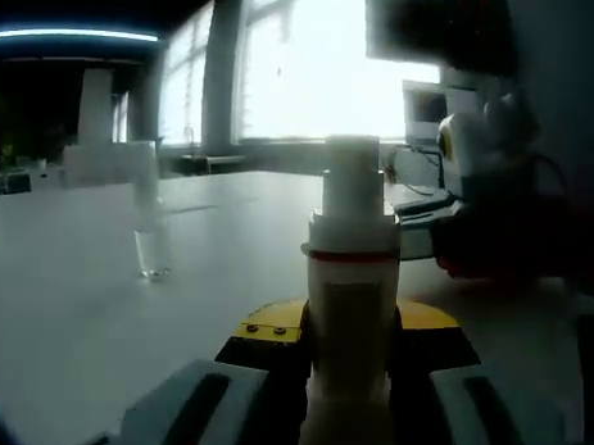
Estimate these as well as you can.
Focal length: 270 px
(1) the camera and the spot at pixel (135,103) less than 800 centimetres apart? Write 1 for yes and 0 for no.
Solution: 1
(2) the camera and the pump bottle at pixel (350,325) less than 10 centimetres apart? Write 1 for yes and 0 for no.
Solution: 1
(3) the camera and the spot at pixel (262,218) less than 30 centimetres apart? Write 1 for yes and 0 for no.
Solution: 0
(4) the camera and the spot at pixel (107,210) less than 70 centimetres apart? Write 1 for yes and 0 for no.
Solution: 1
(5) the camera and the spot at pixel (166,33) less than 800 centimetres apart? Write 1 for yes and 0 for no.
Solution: 1
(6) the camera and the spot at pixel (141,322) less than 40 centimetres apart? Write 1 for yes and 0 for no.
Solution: 1
